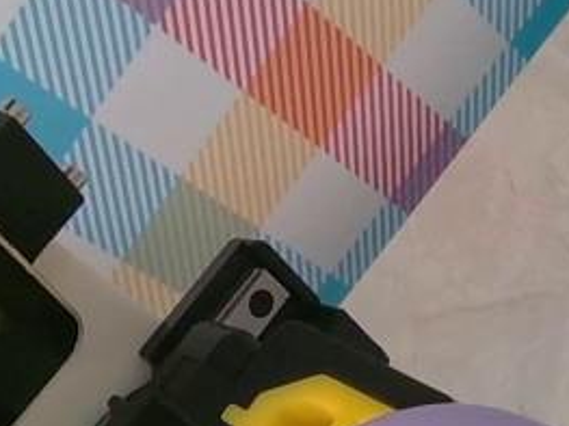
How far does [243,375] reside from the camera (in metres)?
0.146

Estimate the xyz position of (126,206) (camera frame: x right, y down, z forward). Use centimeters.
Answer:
(-12.9, -0.5, 70.2)

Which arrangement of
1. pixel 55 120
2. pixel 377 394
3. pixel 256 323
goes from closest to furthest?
pixel 377 394 < pixel 256 323 < pixel 55 120

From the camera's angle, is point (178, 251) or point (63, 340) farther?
point (178, 251)

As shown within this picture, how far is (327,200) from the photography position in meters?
0.761

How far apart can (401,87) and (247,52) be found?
0.470ft

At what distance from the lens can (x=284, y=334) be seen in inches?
5.85

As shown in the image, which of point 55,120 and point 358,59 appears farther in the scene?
point 358,59

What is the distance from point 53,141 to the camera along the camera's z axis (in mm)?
664

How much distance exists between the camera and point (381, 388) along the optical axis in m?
0.133

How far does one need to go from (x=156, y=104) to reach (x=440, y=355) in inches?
11.58

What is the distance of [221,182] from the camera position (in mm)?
723

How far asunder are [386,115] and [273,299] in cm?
58.9

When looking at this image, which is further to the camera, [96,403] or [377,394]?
[96,403]

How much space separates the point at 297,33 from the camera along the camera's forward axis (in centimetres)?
69.9

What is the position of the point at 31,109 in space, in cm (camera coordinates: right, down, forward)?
(-19.2, -7.8, 65.1)

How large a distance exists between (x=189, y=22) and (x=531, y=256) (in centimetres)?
31.2

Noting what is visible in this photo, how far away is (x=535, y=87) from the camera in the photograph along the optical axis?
678mm

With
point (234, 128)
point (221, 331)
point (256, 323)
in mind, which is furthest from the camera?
point (234, 128)

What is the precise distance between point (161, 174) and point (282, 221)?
119 millimetres

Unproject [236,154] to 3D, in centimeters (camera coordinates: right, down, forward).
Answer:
(-4.0, -4.8, 71.7)

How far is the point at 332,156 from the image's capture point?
2.453ft
